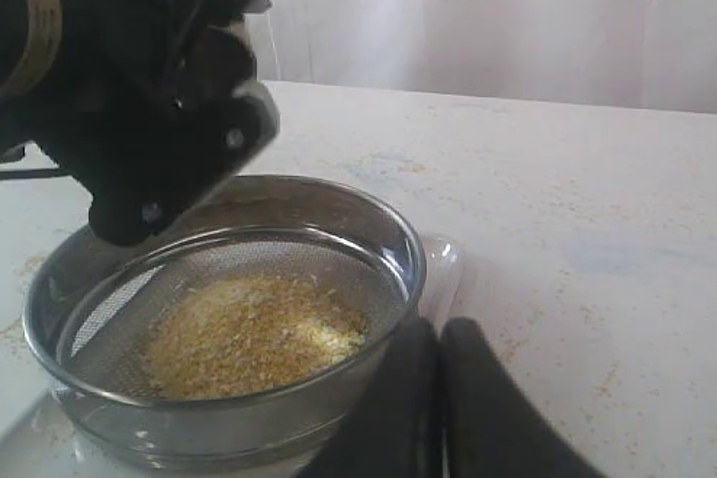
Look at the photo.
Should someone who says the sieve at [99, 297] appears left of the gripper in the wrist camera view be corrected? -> No.
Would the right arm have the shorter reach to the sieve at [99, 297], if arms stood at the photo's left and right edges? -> No.
